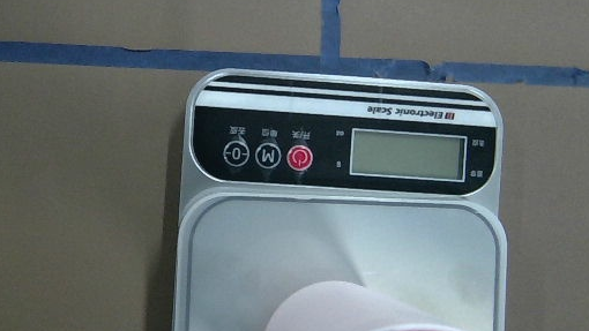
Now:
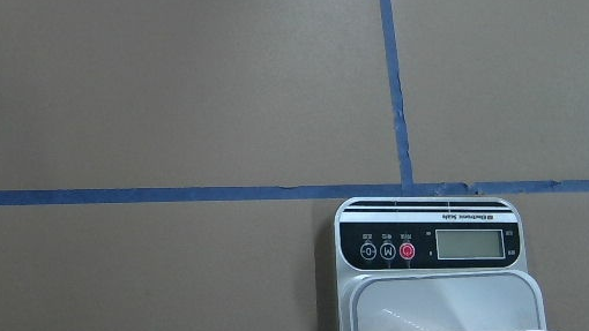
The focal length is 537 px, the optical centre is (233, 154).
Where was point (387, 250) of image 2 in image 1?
[267, 154]
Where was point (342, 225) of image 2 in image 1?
[199, 110]
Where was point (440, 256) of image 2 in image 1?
[354, 170]
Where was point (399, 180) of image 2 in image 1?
[316, 50]
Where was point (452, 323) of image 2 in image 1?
[346, 273]
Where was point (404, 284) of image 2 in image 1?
[279, 207]
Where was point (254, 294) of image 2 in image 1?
[68, 201]
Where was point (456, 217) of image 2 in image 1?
[391, 111]
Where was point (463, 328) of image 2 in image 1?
[362, 281]
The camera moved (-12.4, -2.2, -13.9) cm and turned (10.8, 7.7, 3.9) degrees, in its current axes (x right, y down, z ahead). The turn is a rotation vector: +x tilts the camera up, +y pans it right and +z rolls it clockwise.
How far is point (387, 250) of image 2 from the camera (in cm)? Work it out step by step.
Same point in image 1: (267, 154)
Lens distortion: small
Without the rotation = (267, 154) rotated by (-10.8, -7.7, -3.9) degrees = (198, 257)
Parallax in x = 198 − 387 = -189 px
Pixels from centre = 198 − 233 = -35 px
Depth = (focal length × move right − pixels from centre × move ahead) / parallax = (537 × (-12.4) − (-35) × (-13.9)) / (-189) = (-6658.8 − 486.5) / (-189) = -7145.3 / (-189) = 37.8 cm
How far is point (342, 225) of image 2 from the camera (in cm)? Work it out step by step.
Same point in image 1: (199, 110)
Lens distortion: small
Without the rotation = (199, 110) rotated by (-10.8, -7.7, -3.9) degrees = (126, 217)
Parallax in x = 126 − 342 = -216 px
Pixels from centre = 126 − 233 = -107 px
Depth = (focal length × move right − pixels from centre × move ahead) / parallax = (537 × (-12.4) − (-107) × (-13.9)) / (-216) = (-6658.8 − 1487.3) / (-216) = -8146.1 / (-216) = 37.7 cm
